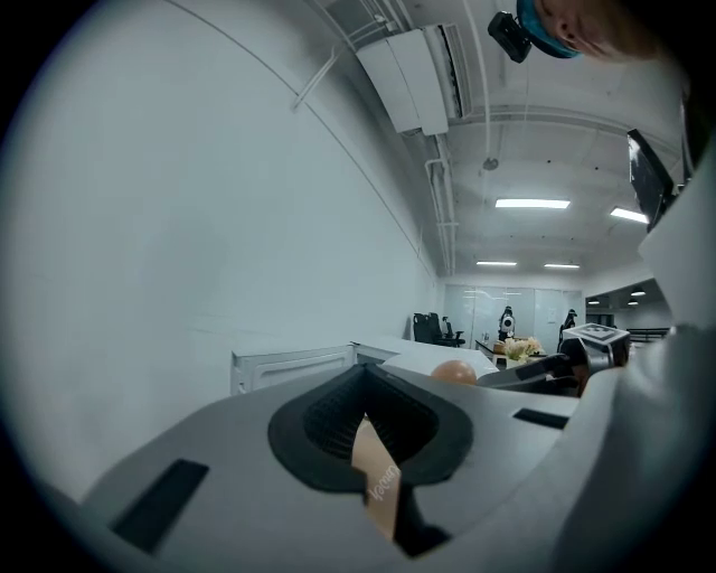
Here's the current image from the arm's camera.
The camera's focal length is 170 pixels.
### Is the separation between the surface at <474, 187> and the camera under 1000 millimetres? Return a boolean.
false

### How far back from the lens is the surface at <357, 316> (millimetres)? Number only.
1195

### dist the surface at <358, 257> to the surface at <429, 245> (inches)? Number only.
120.9

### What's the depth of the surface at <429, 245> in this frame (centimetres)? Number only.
371.2

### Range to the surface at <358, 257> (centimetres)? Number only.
117.6

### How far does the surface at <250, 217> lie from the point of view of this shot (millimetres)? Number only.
522

